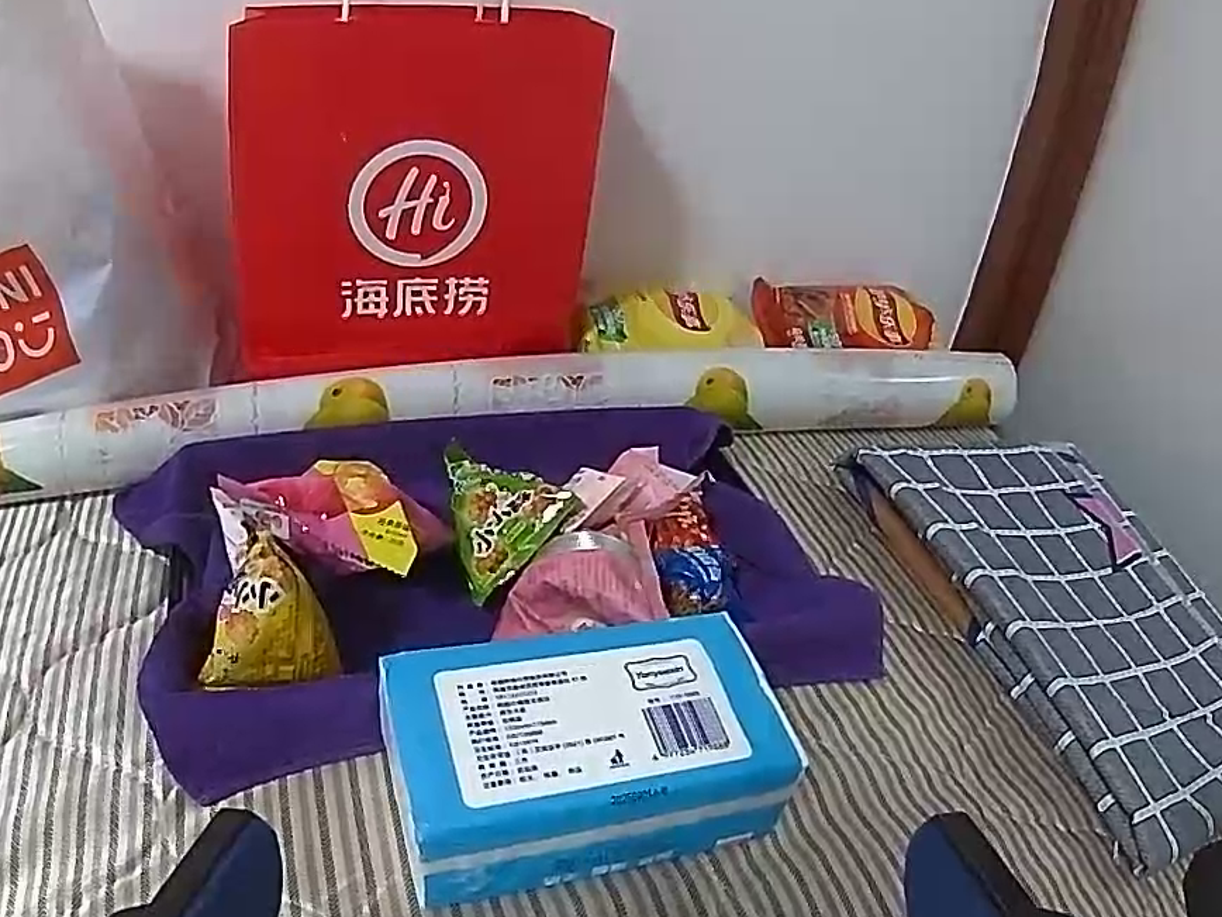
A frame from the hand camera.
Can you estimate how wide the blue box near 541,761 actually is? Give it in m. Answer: 0.098 m wide.
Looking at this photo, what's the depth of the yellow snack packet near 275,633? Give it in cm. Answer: 34.6 cm from the camera.
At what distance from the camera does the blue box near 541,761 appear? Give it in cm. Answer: I'd estimate 31.3 cm.
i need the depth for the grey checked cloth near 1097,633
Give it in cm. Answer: Approximately 47.1 cm.
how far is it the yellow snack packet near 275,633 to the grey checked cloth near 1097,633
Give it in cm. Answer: 46.4 cm or so.
